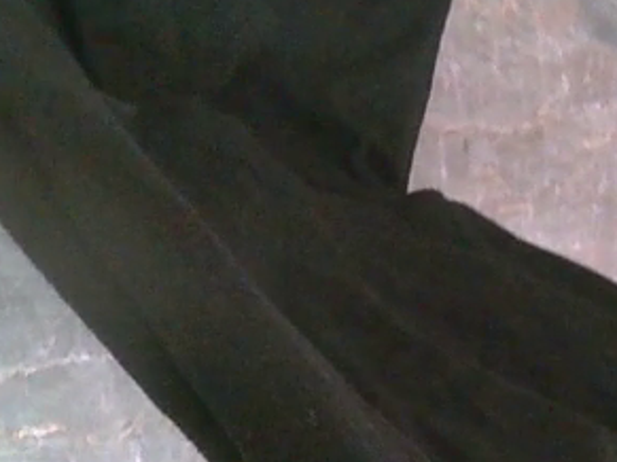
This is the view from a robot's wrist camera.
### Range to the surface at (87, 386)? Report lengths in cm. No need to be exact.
32

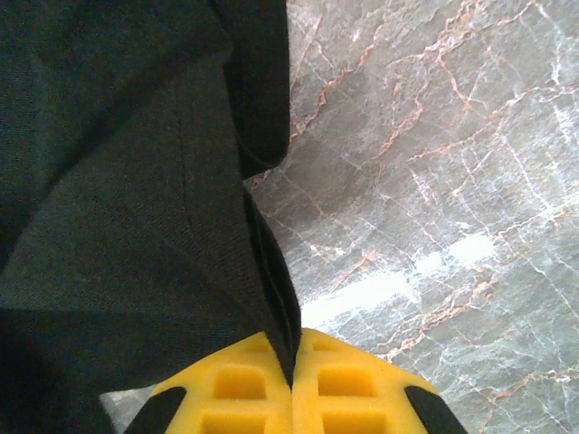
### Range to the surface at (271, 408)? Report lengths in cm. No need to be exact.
6

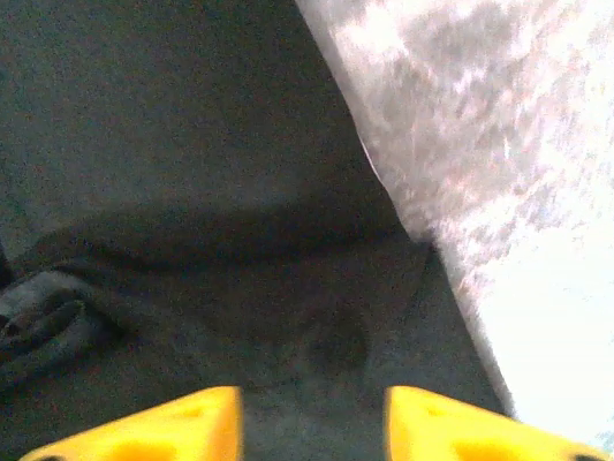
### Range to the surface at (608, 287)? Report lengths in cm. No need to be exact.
12

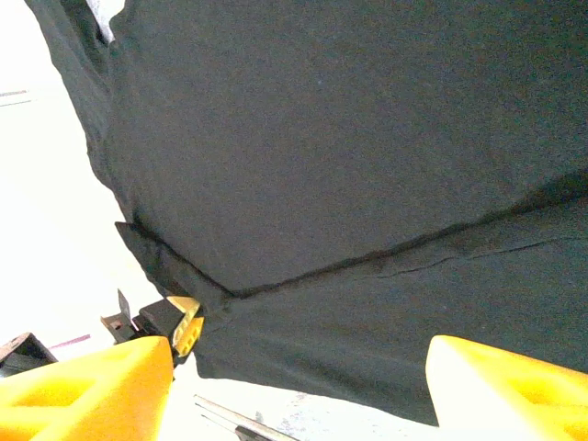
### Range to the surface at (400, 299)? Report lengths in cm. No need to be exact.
23

